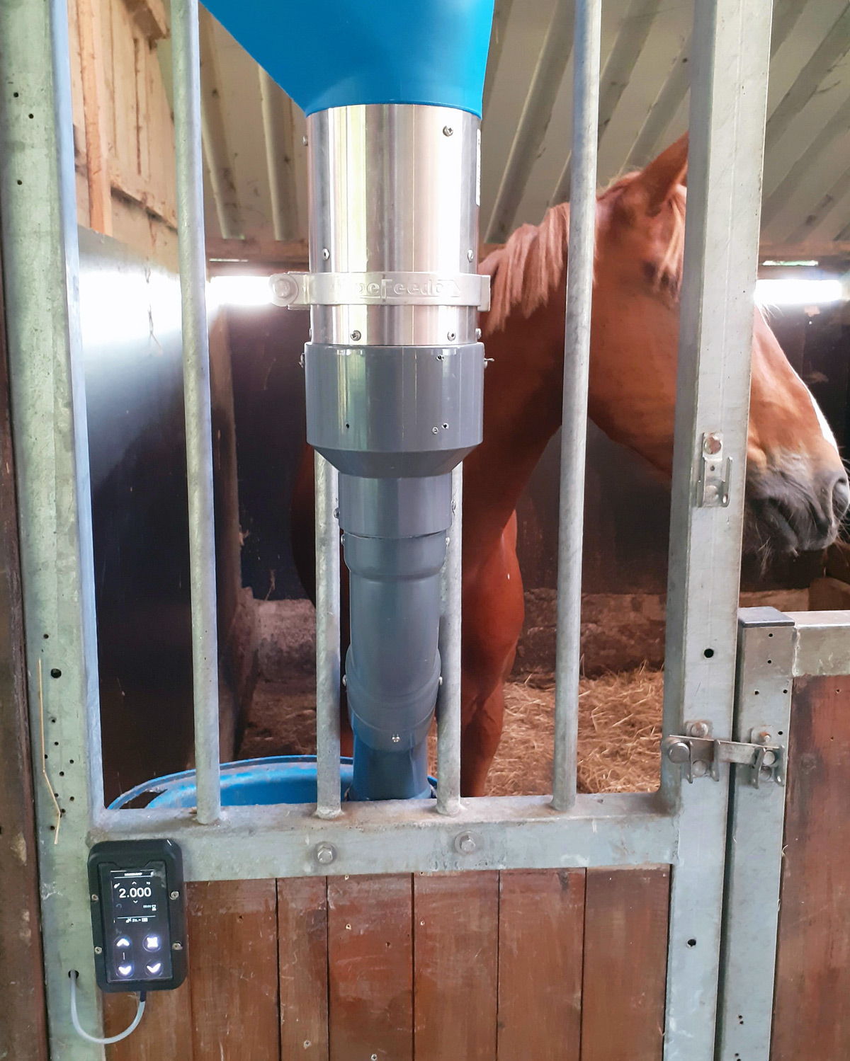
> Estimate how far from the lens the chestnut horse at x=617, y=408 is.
245.1 cm.
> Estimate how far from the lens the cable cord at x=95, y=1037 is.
139.8 cm.
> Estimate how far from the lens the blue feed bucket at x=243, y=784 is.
175.9 cm.
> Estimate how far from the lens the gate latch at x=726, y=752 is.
140.4 cm.
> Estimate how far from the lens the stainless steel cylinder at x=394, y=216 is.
120.4 cm.
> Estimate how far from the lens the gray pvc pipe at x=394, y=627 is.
135.7 cm.
